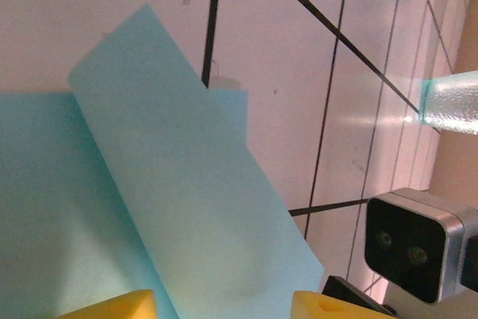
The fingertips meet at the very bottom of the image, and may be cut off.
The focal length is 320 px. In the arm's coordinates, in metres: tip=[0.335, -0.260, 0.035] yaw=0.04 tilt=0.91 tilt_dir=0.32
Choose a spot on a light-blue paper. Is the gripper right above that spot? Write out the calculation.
Light-blue paper: pixel (231, 255)
Going straight down, the gripper lands at: (191, 290)
Gap right in the image ≈ 0.010 m
Gap up in the image ≈ 0.011 m
Image right, in the arm's axes = (cos(yaw), sin(yaw)) = (cos(0.04), sin(0.04)) = (0.999, 0.040)
Image up, in the arm's axes = (-sin(yaw), cos(yaw)) = (-0.040, 0.999)
Move = gap right × image right + gap up × image up = 0.010 × (0.999, 0.040) + 0.011 × (-0.040, 0.999) = (0.010, 0.011) m
Goal = tip + move = (0.335, -0.260) + (0.010, 0.011) = (0.345, -0.249) m
Length of the move = √(0.010² + 0.011²) = 0.015 m
Lined up (within 0.02 m)? 0.015 < 0.02, so yes
